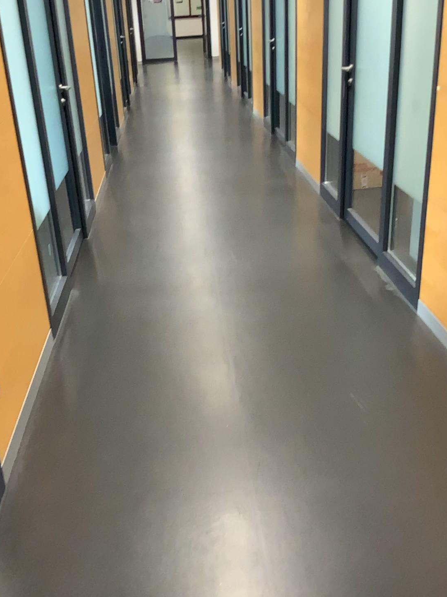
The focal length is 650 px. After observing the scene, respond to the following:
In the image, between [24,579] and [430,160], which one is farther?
[430,160]

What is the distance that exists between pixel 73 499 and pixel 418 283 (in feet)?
6.13

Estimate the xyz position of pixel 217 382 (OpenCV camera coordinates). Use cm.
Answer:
(-2, 35, 277)

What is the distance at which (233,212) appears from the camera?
15.9 ft

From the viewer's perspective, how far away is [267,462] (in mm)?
2282

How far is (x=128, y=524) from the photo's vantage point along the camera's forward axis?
203 cm

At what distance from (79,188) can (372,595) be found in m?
3.45

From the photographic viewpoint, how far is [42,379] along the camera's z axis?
2826 millimetres

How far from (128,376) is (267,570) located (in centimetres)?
121

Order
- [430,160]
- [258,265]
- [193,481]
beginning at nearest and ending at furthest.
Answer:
[193,481] → [430,160] → [258,265]

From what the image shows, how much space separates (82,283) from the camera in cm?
384

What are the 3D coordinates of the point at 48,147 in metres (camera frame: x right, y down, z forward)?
(-0.94, -0.80, 3.46)

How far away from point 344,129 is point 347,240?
872 mm

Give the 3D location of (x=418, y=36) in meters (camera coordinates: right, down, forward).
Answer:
(0.96, -1.28, 3.21)

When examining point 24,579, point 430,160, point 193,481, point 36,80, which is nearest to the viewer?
point 24,579

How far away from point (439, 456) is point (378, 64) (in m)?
2.68

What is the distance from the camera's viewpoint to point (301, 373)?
2.82 m

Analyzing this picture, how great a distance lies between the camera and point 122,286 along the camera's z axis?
3759mm

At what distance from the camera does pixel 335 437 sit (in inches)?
94.4

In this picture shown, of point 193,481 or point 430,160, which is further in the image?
point 430,160

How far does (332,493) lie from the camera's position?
6.98ft

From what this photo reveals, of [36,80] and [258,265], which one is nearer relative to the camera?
[36,80]

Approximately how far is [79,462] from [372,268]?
86.6 inches
